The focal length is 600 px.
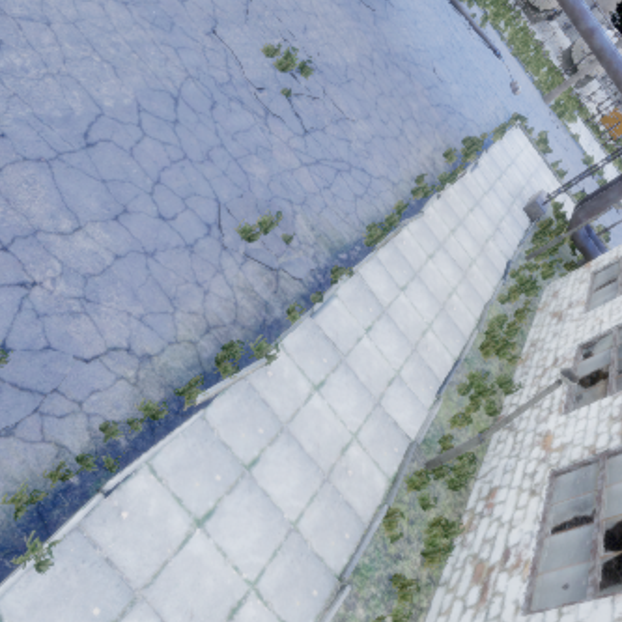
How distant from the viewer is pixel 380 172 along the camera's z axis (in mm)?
14819

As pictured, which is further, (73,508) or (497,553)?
(497,553)

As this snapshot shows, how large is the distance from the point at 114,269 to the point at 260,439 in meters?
3.06

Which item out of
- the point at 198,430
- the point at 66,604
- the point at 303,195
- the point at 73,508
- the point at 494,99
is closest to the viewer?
the point at 66,604

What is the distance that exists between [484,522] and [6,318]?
7.80 m

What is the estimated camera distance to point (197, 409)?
8271mm

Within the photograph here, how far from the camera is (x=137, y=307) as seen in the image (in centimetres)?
841

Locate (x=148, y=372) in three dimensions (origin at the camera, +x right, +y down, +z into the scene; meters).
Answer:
(-2.01, 0.76, 8.07)

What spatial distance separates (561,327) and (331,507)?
29.3 feet

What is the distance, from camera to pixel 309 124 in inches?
533

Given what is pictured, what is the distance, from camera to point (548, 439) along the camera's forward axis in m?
10.8

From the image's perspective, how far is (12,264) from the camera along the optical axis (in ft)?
24.9

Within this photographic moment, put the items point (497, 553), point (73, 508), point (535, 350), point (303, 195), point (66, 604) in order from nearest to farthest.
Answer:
point (66, 604)
point (73, 508)
point (497, 553)
point (303, 195)
point (535, 350)

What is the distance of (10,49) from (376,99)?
10.1 metres

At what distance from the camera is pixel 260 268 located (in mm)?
10338

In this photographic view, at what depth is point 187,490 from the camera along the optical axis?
767cm

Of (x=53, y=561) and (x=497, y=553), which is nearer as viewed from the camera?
(x=53, y=561)

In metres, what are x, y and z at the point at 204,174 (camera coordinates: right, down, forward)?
(-1.76, -2.37, 10.51)

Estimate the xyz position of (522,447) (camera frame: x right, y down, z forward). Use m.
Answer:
(4.12, 2.62, 11.25)

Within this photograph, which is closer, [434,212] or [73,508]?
[73,508]

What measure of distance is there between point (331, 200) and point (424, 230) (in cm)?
334

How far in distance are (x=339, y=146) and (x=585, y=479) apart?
9813 mm

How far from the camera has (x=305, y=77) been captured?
570 inches
